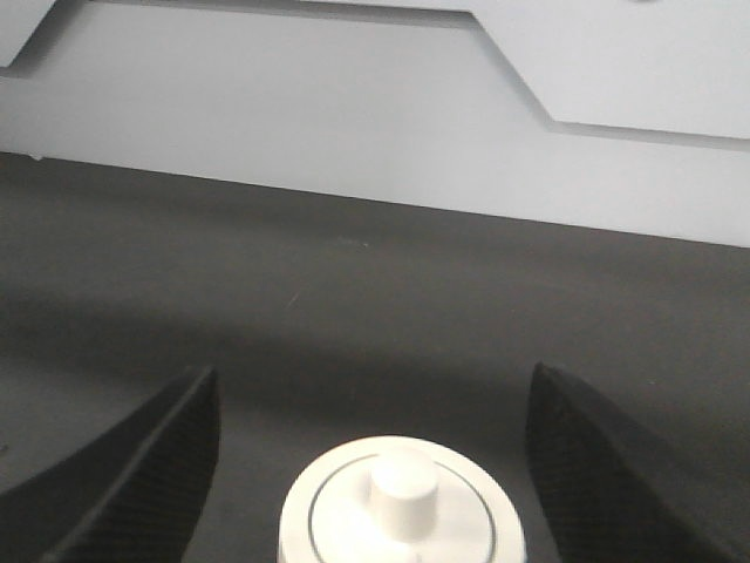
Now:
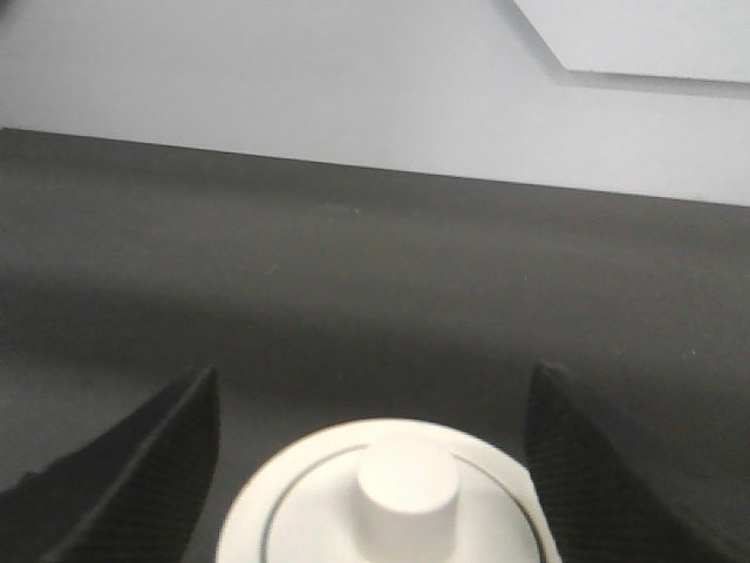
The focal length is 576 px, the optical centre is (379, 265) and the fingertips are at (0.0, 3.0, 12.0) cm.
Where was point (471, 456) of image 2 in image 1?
[451, 465]
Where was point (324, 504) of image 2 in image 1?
[346, 495]
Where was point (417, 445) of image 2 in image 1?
[412, 455]
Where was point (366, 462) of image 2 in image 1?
[377, 466]
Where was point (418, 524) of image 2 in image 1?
[412, 506]
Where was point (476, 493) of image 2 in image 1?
[452, 489]
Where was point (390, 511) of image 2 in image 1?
[393, 497]
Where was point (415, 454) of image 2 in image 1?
[411, 461]
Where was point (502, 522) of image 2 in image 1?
[469, 512]
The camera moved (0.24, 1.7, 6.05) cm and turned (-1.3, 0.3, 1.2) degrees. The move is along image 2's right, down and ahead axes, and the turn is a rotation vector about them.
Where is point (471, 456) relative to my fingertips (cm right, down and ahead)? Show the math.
Match in image 1: (451, 465)
Lens distortion: small
Corrected for the turn = (451, 465) rotated by (1.3, -0.3, -1.2) degrees = (451, 449)
Disparity in x = 451 - 471 = -20 px
Pixels from centre = 451 - 379 = 72 px
Depth = (focal length · move right - pixels from centre · move ahead) / disparity = (576 · 0.24 - 72 · 6.05) / (-20) = (138.24 - 435.6) / (-20) = -297.36 / (-20) = 14.9 cm
Right of the camera = (x - centre x) · depth / focal length = (471 - 379) · 14.9 / 576 = 2.4 cm
Down from the camera = (y - centre y) · depth / focal length = (456 - 265) · 14.9 / 576 = 4.9 cm
From the fingertips = (right, down, depth) - fingertips = (2.4, 4.9, 14.9) - (0.0, 3.0, 12.0) = (2.4, 1.9, 2.9) cm
Would closing now pinch that exact spot? no
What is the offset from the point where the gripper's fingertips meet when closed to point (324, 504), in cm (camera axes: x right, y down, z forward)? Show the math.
Match in image 1: (346, 495)
Lens distortion: small
Corrected for the turn = (346, 495) rotated by (1.3, -0.3, -1.2) degrees = (348, 481)
Disparity in x = 348 - 324 = 24 px
Pixels from centre = 348 - 379 = -31 px
Depth = (focal length · move right - pixels from centre · move ahead) / disparity = (576 · 0.24 - (-31) · 6.05) / 24 = (138.24 - (-187.55)) / 24 = 325.79 / 24 = 13.6 cm
Right of the camera = (x - centre x) · depth / focal length = (324 - 379) · 13.6 / 576 = -1.3 cm
Down from the camera = (y - centre y) · depth / focal length = (504 - 265) · 13.6 / 576 = 5.6 cm
From the fingertips = (right, down, depth) - fingertips = (-1.3, 5.6, 13.6) - (0.0, 3.0, 12.0) = (-1.3, 2.6, 1.6) cm
Would closing now pinch that exact spot? no
